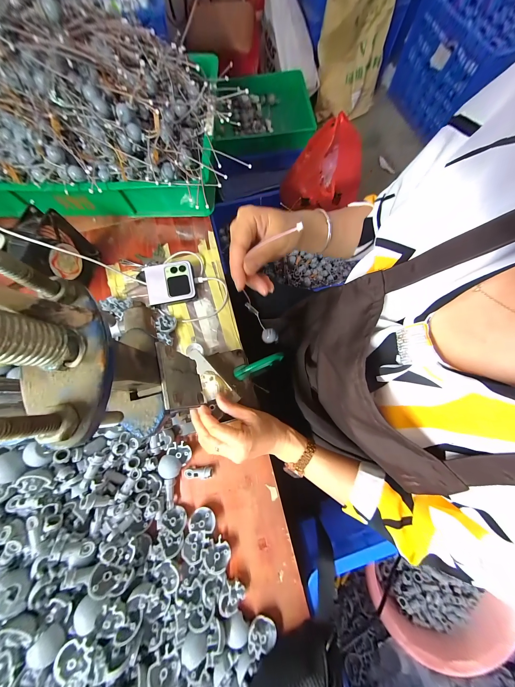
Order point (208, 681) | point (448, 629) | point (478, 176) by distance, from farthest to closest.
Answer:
point (448, 629), point (208, 681), point (478, 176)

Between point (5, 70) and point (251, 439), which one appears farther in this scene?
point (5, 70)

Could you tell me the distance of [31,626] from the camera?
0.26 m

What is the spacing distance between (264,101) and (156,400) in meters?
1.62

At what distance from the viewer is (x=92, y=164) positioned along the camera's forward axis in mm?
436

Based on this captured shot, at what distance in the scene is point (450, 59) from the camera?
1.56 m

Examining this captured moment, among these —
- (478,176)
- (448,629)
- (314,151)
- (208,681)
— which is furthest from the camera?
(314,151)

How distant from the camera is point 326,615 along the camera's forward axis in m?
0.31

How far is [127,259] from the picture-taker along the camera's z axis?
0.45 metres

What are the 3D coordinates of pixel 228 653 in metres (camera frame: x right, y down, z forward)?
(-0.038, 0.408, 0.291)

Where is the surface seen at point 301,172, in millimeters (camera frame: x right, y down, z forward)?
(158, -608, 786)

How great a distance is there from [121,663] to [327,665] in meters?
0.25

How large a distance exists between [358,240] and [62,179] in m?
0.55

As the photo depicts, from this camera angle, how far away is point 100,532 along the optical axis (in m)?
0.30

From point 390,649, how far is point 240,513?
50.5 centimetres

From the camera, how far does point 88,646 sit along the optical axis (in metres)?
0.26

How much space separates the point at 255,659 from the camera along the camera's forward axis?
0.940 ft

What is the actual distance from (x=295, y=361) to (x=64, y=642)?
497 millimetres

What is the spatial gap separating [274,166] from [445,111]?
1.70 meters

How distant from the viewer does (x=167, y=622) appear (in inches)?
11.84

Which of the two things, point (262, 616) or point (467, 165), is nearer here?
point (467, 165)

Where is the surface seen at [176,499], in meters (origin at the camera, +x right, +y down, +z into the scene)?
(-0.129, 0.250, 0.354)

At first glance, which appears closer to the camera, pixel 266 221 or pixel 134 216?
pixel 266 221
